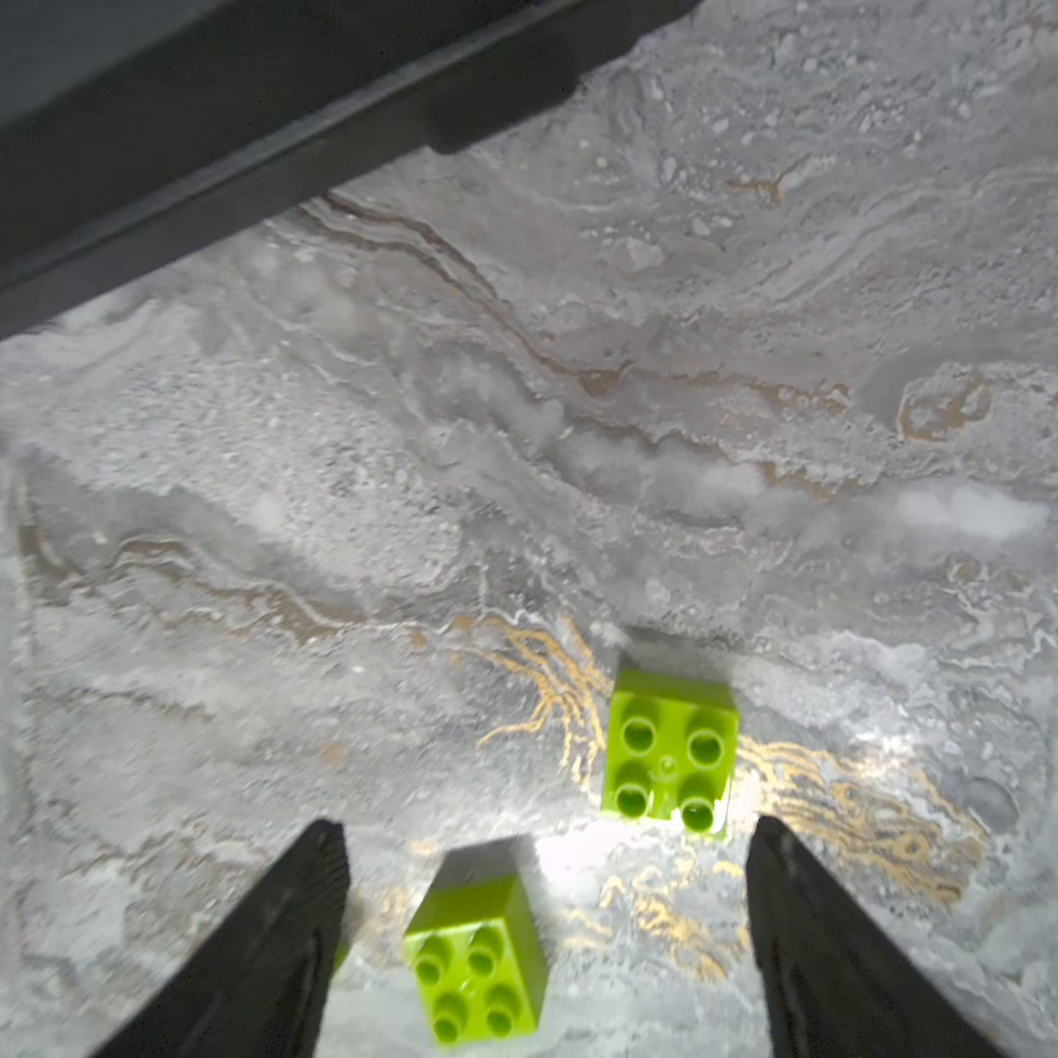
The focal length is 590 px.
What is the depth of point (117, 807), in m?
0.208
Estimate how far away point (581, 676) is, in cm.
17.2
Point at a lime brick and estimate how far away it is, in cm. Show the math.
Pixel: (474, 961)
Endpoints: (410, 967), (539, 944)
Apparent span = √((539 − 410)² + (967 − 944)²) = 131 px
Actual span ≈ 3.7 cm
Distance from the camera = focal length × actual span / apparent span = 590 × 3.7 / 131 = 16.7 cm
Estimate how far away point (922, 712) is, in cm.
15.5
